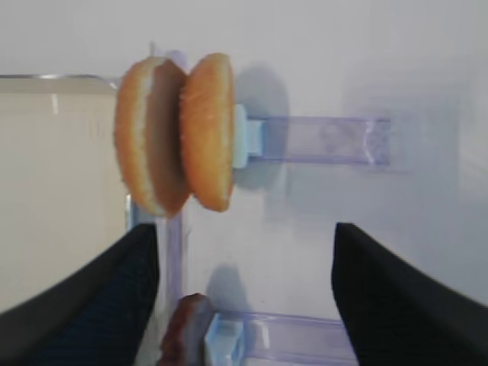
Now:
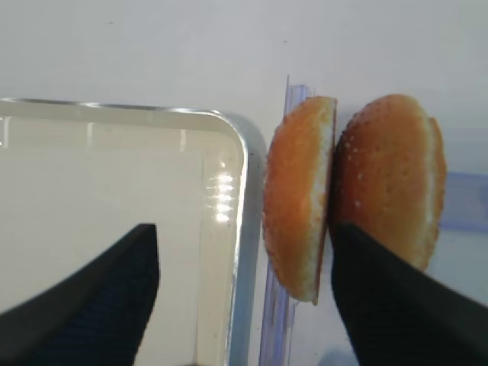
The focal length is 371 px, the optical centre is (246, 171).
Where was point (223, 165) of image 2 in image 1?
hidden
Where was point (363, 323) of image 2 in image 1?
on the gripper
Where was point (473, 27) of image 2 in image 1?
out of view
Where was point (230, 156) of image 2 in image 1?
hidden
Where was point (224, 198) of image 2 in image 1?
hidden
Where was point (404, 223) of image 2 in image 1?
[206, 146]
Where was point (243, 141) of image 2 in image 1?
hidden
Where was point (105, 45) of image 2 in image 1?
out of view
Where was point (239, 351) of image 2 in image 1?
hidden
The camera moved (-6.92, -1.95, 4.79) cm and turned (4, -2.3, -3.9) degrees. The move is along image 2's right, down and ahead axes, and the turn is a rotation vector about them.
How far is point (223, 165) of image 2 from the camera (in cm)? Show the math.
Same point in image 1: hidden, so can't triangulate
Depth by eye: about 24.7 cm
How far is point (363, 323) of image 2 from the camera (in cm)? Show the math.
Same point in image 1: it moves with the camera, so can't triangulate
Depth by eye: about 9.7 cm
